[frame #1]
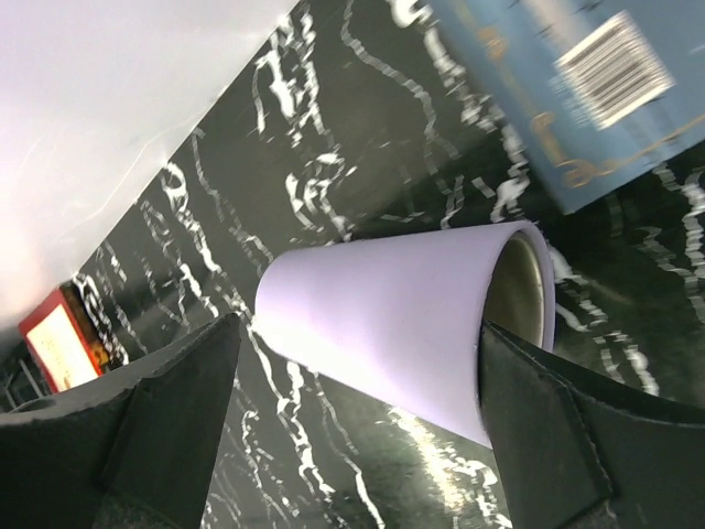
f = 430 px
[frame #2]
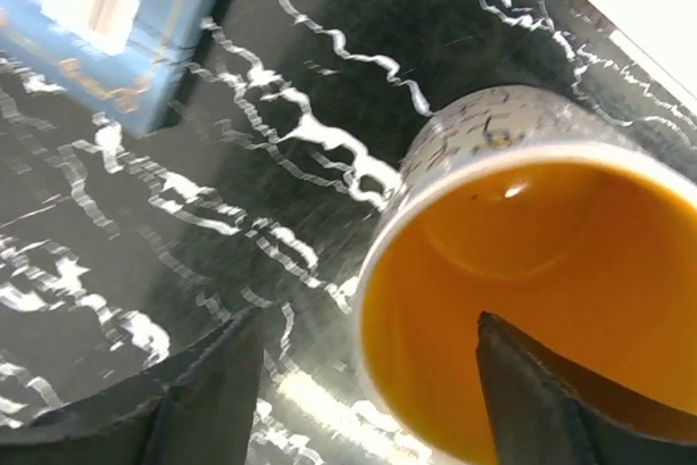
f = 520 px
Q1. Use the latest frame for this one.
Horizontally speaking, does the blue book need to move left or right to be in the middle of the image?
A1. Right.

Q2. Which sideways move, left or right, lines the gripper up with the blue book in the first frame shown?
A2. Right.

